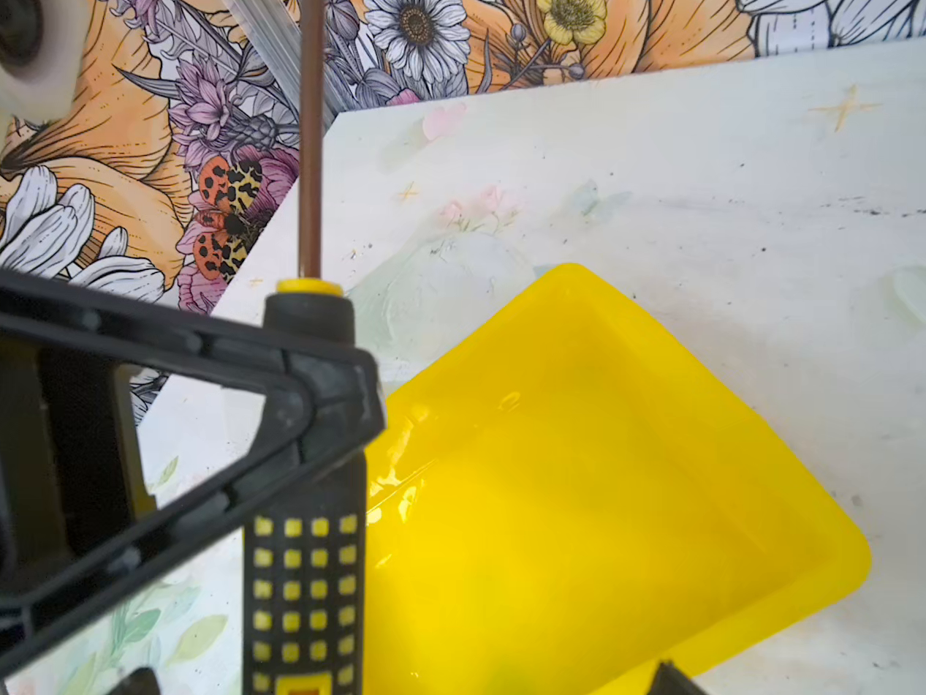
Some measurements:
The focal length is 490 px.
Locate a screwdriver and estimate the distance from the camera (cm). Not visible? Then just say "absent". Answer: (302, 619), 9.1 cm
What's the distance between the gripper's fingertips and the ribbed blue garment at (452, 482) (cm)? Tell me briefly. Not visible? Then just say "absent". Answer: absent
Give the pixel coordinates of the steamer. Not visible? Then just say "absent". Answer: absent
